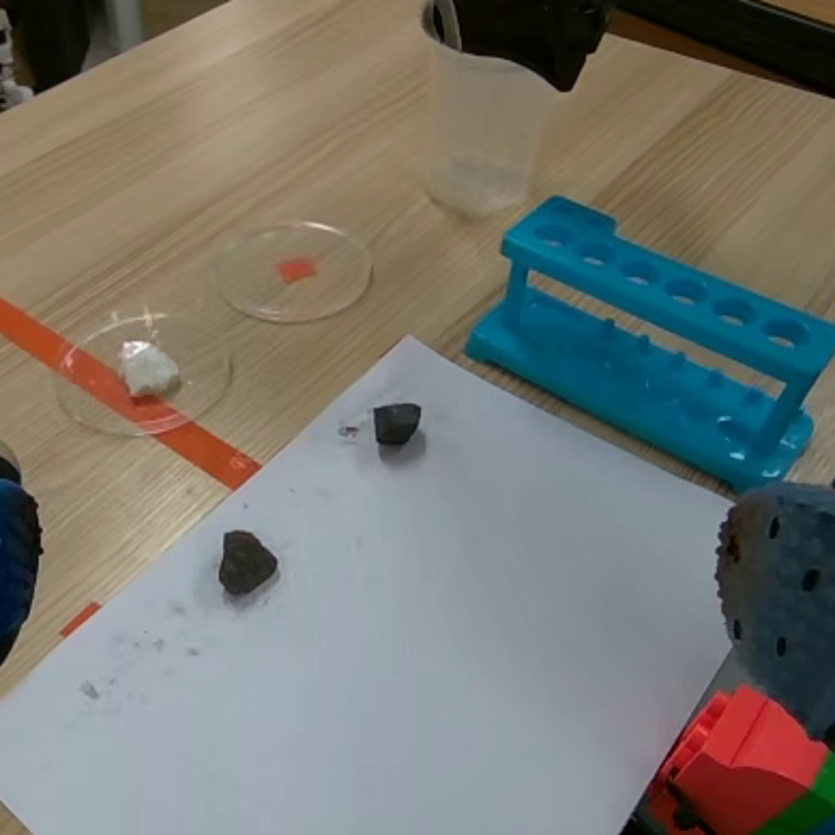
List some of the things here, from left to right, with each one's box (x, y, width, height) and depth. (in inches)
1. clear petri dish: [54, 311, 178, 125]; 17.3 in
2. white chunk: [118, 341, 62, 56]; 17.1 in
3. clear petri dish: [213, 221, 160, 101]; 19.7 in
4. black rock: [219, 530, 60, 67]; 14.0 in
5. black rock: [373, 404, 48, 42]; 15.7 in

